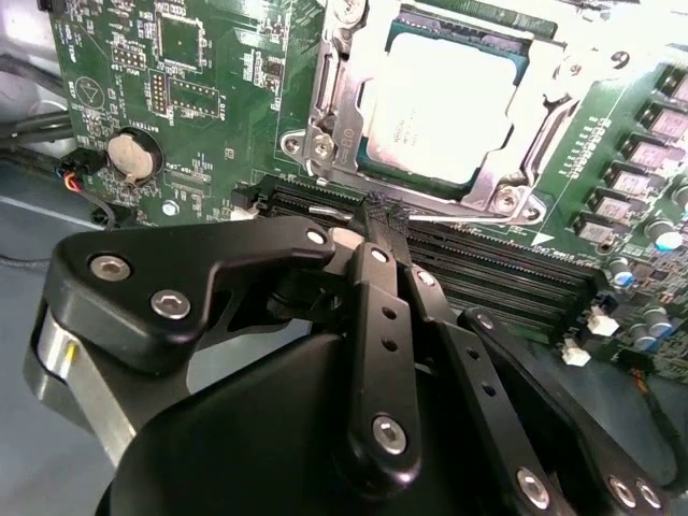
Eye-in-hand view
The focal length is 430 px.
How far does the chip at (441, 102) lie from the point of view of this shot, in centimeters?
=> Roughly 13.6 cm
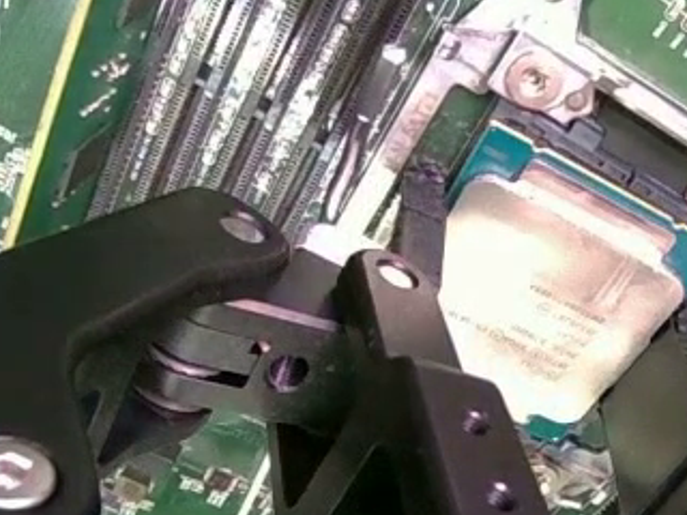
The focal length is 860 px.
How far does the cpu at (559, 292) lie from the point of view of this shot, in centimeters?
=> Roughly 14.1 cm
